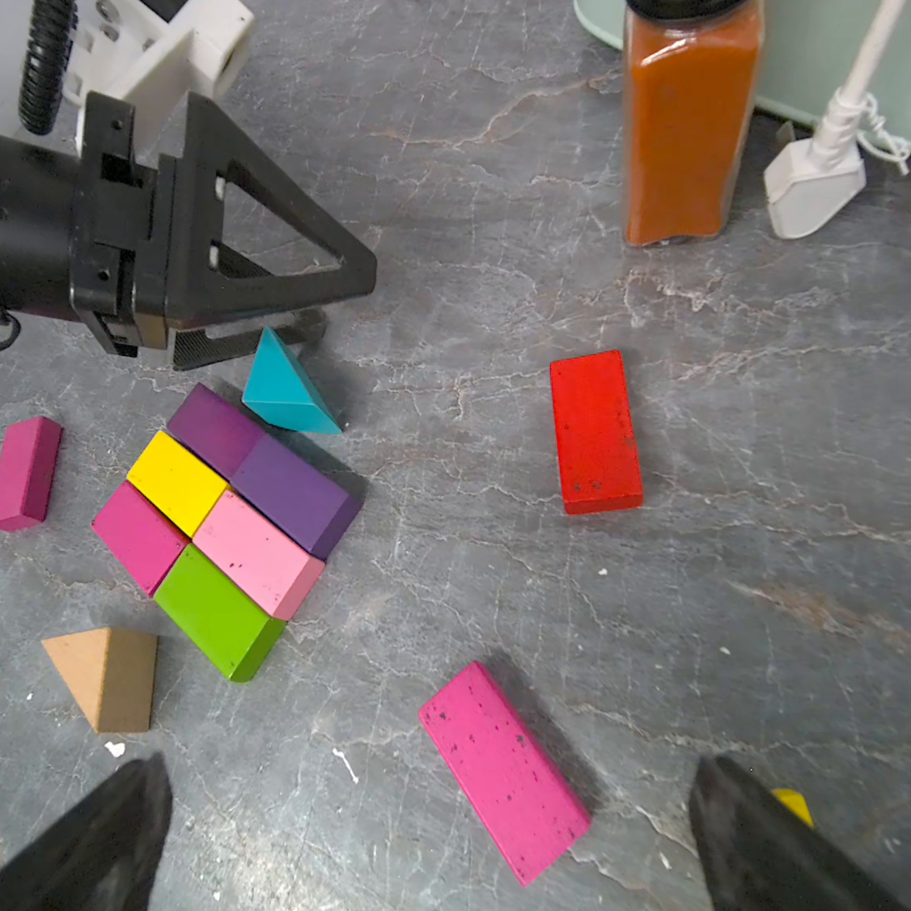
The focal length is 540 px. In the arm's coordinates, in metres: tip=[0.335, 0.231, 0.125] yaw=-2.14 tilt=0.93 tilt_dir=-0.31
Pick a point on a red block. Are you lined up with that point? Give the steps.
Red block: at (594, 428)
Spot straight below the gripper: (528, 763)
Offset right in the picture ≈ 0.033 m
Offset up in the picture ≈ 0.113 m
Picture right, in the arm's axes = (cos(yaw), sin(yaw)) = (cos(-2.14), sin(-2.14)) = (-0.539, -0.842)
Picture up, in the arm's axes = (-sin(yaw), cos(yaw)) = (0.842, -0.539)
Move = offset right × picture right + offset up × picture up = 0.033 × (-0.539, -0.842) + 0.113 × (0.842, -0.539) = (0.077, -0.089) m
Target = tip + move = (0.335, 0.231) + (0.077, -0.089) = (0.412, 0.142) m
Distance to move = √(0.077² + (-0.089)²) = 0.118 m
Lined up (within 0.02 m)? 0.118 ≥ 0.02, so no
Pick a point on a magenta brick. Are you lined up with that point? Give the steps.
Magenta brick: at (27, 459)
Spot straight below the gripper: (528, 763)
Offset right in the picture ≈ -0.280 m
Offset up in the picture ≈ 0.143 m
Picture right, in the arm's axes = (cos(yaw), sin(yaw)) = (cos(-2.14), sin(-2.14)) = (-0.539, -0.842)
Picture up, in the arm's axes = (-sin(yaw), cos(yaw)) = (0.842, -0.539)
Move = offset right × picture right + offset up × picture up = -0.280 × (-0.539, -0.842) + 0.143 × (0.842, -0.539) = (0.271, 0.159) m
Target = tip + move = (0.335, 0.231) + (0.271, 0.159) = (0.606, 0.390) m
Distance to move = √(0.271² + 0.159²) = 0.314 m
Lined up (within 0.02 m)? 0.314 ≥ 0.02, so no
